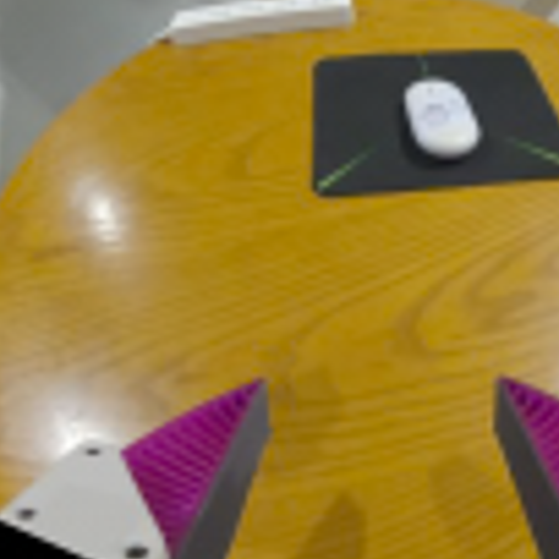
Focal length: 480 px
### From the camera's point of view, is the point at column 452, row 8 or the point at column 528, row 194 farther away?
the point at column 452, row 8

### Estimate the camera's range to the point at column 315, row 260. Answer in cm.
about 37.0 centimeters

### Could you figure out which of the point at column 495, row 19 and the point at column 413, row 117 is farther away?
the point at column 495, row 19

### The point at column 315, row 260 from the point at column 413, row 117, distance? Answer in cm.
about 15.9 centimeters

